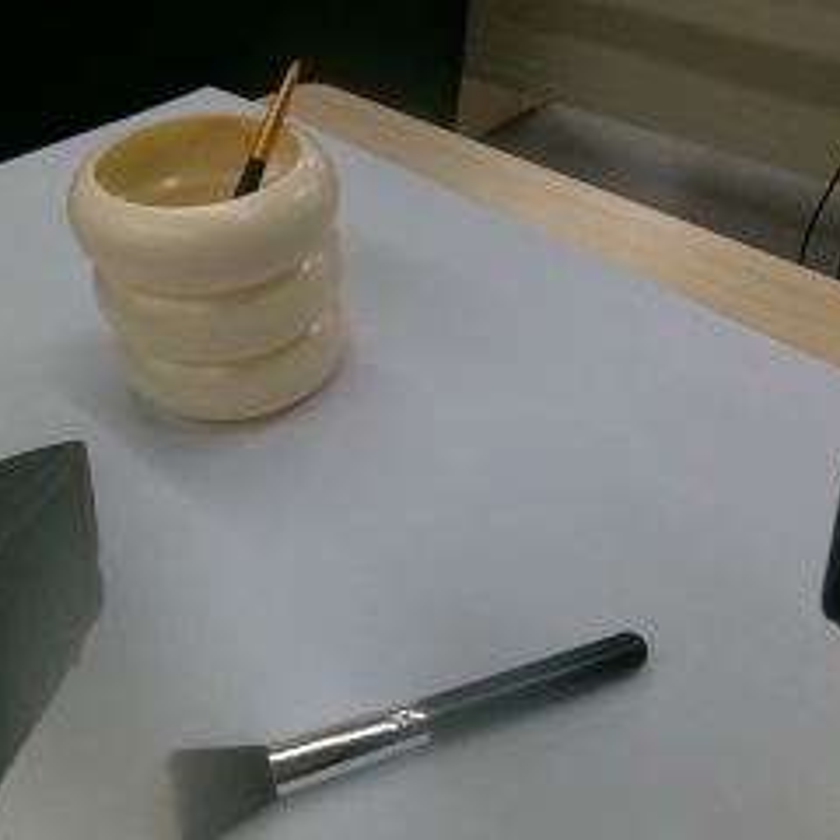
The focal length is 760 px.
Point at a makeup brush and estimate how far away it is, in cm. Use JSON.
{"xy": [421, 722], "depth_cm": 21.9}
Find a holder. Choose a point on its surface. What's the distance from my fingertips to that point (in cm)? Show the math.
Where the fingertips would meet: pixel (451, 463), depth ≈ 11.2 cm
Holder: pixel (208, 264), depth ≈ 26.3 cm
Ahead = object depth - fingertip depth = 26.3 - 11.2 = 15.1 cm
Right of the fingertips ≈ -7.2 cm
Down from the fingertips ≈ -6.0 cm
Distance = sqrt(ahead^2 + right^2 + down^2) = sqrt(15.1^2 + (-7.2)^2 + (-6.0)^2) = 17.8 cm
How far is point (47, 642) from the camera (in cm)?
7.8
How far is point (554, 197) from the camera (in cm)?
49.5
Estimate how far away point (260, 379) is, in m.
0.306
